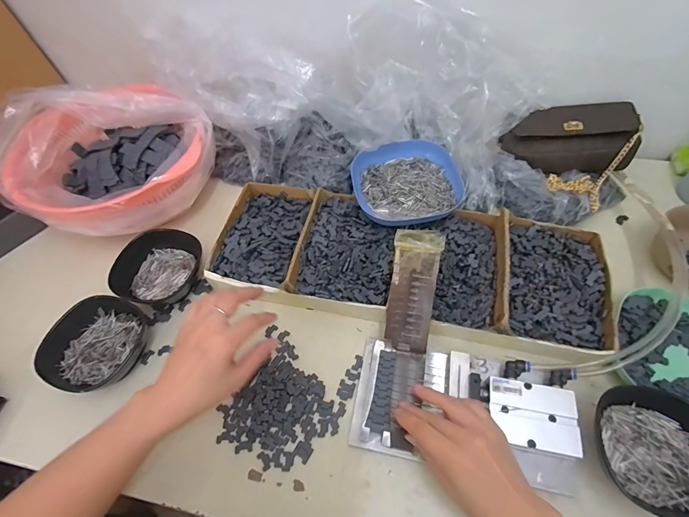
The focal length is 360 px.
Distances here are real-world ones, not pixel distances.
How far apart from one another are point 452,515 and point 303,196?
1.378 feet

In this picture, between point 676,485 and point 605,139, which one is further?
point 605,139

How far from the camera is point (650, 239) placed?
486 mm

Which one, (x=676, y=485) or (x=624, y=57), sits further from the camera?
(x=624, y=57)

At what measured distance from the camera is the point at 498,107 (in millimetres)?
493

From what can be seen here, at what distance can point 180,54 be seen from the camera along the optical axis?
51.3 centimetres

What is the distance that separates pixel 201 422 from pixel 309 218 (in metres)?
0.27

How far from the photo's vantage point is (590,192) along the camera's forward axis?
494mm

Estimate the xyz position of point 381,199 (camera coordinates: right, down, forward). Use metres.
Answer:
(0.051, -0.081, 0.496)

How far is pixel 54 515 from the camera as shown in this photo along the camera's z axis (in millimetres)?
284

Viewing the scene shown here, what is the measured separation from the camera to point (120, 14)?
52.8cm

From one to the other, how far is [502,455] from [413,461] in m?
0.10

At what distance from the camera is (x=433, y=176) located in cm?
49.9

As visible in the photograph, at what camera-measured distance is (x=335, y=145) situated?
54.7 cm

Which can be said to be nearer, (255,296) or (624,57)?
(255,296)

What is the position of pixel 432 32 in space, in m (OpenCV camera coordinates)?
(0.111, -0.286, 0.456)

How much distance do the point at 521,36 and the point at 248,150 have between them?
449 millimetres

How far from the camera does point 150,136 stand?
530 mm

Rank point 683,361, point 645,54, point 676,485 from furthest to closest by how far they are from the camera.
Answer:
point 645,54 → point 683,361 → point 676,485

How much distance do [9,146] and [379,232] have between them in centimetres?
51.3

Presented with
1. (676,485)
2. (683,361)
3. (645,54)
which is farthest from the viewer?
(645,54)

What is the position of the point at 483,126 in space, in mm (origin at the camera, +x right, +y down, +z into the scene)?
(196, -185, 508)

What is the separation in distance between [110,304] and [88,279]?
101mm
